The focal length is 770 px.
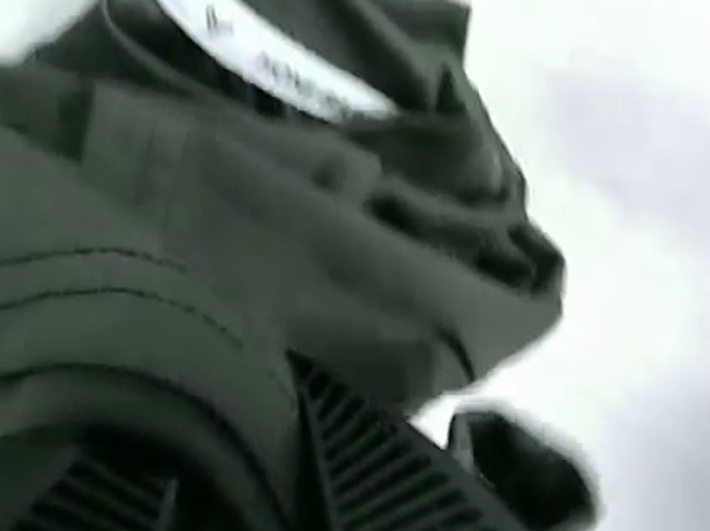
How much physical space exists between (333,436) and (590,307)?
0.361ft

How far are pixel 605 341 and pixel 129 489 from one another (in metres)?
0.139

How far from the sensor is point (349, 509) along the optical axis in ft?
0.304

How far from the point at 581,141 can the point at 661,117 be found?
18 mm

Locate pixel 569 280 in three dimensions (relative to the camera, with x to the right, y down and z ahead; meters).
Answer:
(0.052, 0.004, 0.193)

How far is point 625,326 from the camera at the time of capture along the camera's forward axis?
19.8cm

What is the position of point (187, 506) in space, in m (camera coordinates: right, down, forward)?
(-0.022, 0.031, 0.099)

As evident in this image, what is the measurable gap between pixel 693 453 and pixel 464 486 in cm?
13.9

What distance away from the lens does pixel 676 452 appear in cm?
21.1

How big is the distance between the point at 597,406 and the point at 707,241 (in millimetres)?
49

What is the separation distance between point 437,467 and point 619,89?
0.114 m

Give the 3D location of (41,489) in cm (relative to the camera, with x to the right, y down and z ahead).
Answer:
(-3.8, 2.7, 9.1)

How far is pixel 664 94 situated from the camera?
7.08 inches

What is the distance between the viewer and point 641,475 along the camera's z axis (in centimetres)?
21.3

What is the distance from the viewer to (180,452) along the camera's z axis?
10.3 centimetres

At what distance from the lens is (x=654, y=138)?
7.20 inches

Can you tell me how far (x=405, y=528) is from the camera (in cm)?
8.9

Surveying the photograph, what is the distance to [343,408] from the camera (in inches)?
4.41
